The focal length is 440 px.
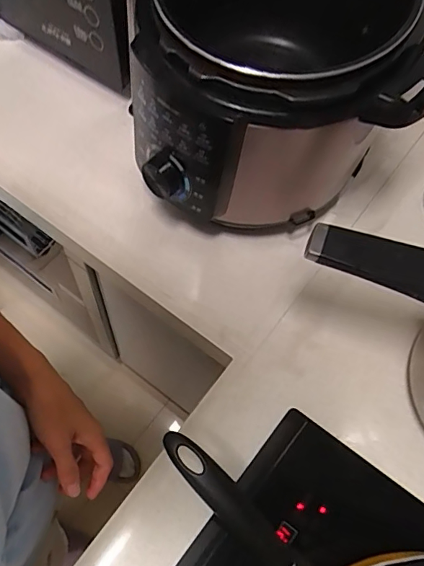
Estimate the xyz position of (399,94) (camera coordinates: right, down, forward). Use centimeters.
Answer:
(14.9, -14.9, 42.0)

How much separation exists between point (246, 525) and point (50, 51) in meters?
0.68

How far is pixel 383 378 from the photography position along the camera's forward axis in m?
0.52

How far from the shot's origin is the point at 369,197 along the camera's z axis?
66.1cm

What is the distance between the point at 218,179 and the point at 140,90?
0.11m

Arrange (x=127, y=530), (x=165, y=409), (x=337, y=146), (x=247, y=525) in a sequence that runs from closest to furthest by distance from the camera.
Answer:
(x=247, y=525) → (x=127, y=530) → (x=337, y=146) → (x=165, y=409)

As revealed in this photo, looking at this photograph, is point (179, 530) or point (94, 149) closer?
point (179, 530)

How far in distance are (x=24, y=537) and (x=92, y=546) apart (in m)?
0.08

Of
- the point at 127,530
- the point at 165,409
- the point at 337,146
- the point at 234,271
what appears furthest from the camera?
the point at 165,409

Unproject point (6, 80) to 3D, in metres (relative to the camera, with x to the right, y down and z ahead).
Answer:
(-0.308, -0.296, 0.670)

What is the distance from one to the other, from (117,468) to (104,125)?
0.90 m

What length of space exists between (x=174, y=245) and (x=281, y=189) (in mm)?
144

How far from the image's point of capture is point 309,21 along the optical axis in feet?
1.83

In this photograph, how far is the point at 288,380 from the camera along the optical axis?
0.50 meters

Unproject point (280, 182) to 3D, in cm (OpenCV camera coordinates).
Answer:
(7.5, -11.2, 56.3)

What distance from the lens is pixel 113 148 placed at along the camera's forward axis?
613 mm

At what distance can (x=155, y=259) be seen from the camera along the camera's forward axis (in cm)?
55.8

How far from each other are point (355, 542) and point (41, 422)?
0.33 m

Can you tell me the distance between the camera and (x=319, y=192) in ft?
1.90

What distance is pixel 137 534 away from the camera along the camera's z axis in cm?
41.8

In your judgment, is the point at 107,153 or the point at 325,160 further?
the point at 107,153

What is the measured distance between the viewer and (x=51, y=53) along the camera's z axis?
0.67 metres

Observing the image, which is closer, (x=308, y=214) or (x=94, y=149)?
(x=308, y=214)
